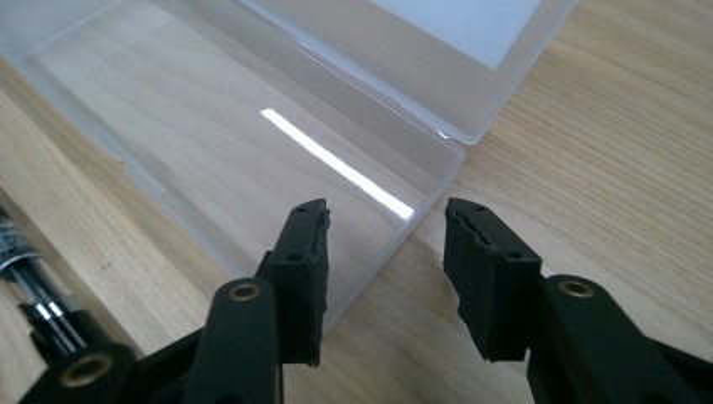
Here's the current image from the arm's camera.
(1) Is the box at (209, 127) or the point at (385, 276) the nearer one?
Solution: point at (385, 276)
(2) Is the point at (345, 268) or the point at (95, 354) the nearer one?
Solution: point at (95, 354)
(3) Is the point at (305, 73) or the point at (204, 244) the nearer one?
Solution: point at (204, 244)
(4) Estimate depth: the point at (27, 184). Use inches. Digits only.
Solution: 4.9
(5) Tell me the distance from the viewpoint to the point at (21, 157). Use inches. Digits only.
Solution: 5.1
